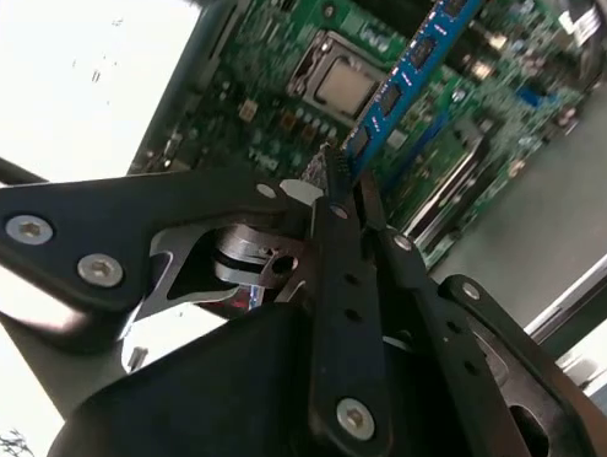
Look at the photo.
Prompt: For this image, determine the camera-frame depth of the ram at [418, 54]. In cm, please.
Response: 15.1 cm.

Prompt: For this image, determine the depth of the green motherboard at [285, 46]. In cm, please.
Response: 34.5 cm.

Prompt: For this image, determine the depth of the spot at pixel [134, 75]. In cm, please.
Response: 21.8 cm.

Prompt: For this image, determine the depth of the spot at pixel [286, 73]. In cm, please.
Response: 35.4 cm.

